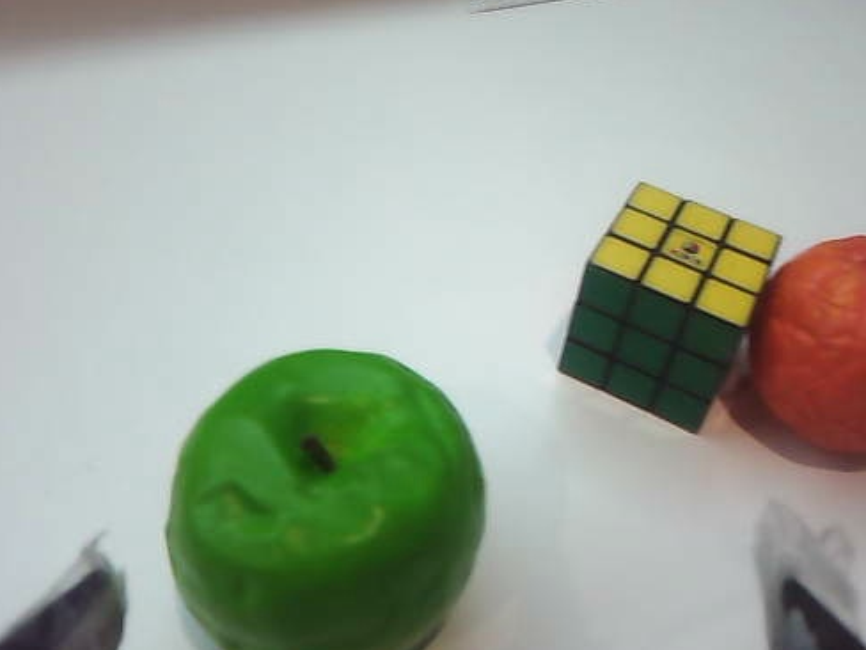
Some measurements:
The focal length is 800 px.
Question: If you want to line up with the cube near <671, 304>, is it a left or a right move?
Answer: Right

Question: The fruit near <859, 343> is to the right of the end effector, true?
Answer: Yes

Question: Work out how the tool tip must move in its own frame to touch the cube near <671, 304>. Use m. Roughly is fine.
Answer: Right by 0.06 m, down by 0.06 m, forward by 0.16 m

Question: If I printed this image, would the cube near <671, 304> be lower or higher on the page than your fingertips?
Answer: Higher

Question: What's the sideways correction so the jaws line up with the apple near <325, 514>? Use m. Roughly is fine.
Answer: Left by 0.03 m

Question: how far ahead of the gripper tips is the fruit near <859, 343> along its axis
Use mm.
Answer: 152 mm

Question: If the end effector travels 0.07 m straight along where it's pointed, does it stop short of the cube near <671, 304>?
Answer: Yes

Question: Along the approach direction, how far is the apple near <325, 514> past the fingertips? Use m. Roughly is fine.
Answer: 0.07 m

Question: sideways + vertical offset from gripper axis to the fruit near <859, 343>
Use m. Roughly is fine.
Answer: Right by 0.12 m, down by 0.06 m

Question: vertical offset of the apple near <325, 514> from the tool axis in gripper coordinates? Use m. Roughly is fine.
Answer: Down by 0.05 m

